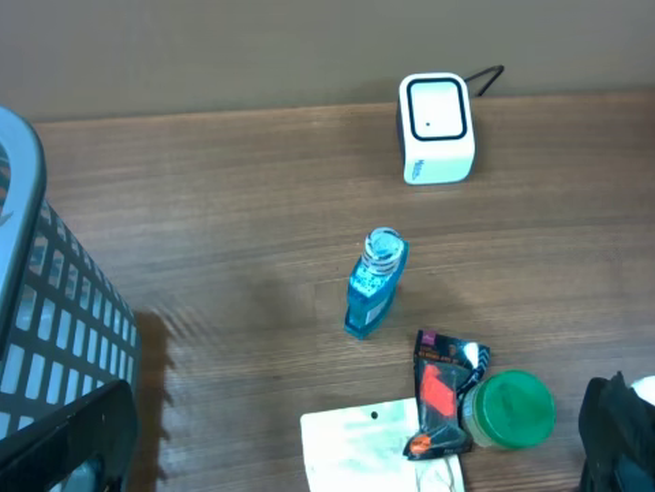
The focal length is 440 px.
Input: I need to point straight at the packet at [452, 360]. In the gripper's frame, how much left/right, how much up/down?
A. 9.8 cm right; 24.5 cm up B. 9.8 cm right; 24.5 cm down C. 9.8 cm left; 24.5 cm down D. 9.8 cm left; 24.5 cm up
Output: B
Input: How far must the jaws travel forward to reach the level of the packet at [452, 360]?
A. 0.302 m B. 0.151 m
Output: A
